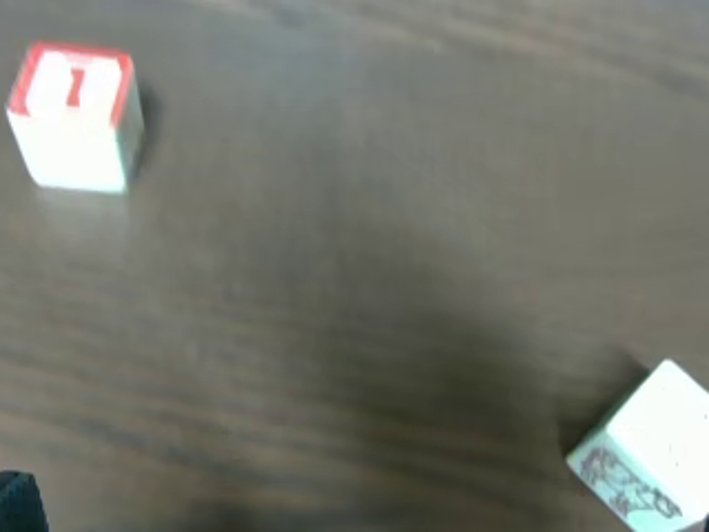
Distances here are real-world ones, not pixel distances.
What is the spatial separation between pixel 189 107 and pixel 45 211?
0.205 feet

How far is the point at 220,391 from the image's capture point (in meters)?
0.203

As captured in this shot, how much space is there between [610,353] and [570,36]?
5.88 inches

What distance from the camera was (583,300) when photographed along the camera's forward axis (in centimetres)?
23.4

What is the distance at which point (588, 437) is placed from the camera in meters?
0.192

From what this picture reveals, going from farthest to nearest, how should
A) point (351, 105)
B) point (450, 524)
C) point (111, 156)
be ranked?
point (351, 105), point (111, 156), point (450, 524)

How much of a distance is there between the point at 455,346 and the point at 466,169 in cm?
7.1

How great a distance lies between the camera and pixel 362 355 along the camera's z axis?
0.214 m

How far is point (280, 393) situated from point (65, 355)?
0.200ft

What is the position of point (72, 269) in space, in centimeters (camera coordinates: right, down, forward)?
(-8.5, 0.1, 21.7)

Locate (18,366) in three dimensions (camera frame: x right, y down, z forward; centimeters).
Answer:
(-9.2, 2.8, 19.9)

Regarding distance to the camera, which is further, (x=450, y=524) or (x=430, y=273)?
(x=430, y=273)

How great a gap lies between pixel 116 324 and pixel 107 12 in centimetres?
13.5

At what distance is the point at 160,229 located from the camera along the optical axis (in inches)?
9.00

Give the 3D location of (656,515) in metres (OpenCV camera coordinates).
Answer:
(0.077, 0.064, 0.182)

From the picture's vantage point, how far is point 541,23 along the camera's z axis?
30.7 centimetres

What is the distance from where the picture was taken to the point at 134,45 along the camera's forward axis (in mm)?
269

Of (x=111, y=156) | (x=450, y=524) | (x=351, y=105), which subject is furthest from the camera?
(x=351, y=105)

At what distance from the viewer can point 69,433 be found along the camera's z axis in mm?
192

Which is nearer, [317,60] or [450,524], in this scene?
[450,524]

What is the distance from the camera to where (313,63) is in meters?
0.276

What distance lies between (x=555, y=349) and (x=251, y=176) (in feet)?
0.374

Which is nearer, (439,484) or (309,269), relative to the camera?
(439,484)
